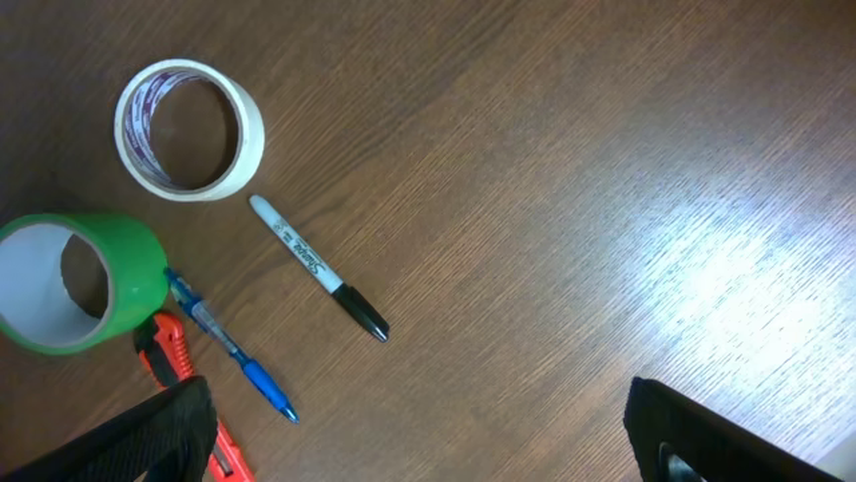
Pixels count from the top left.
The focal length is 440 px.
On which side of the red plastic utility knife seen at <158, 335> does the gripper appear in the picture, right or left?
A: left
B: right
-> B
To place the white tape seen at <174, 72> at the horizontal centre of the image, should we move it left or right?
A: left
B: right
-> B
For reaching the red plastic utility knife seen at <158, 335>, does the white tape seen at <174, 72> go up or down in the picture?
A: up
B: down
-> B
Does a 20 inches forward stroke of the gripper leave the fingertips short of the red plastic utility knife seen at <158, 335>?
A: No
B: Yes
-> A
